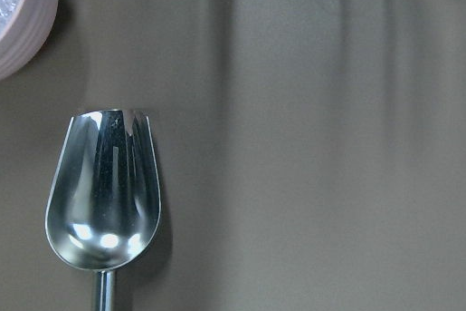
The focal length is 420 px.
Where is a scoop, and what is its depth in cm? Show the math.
Location: (102, 212)
Endpoints: (46, 232), (135, 256)
Size in the image = √((135 − 46)² + (256 − 232)²) = 92 px
Physical size ≈ 7.7 cm
Distance = focal length × physical size ÷ size in the image = 420 × 7.7 ÷ 92 = 35.2 cm
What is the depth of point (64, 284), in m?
0.391
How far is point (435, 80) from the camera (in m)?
0.393
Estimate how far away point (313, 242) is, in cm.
39.1
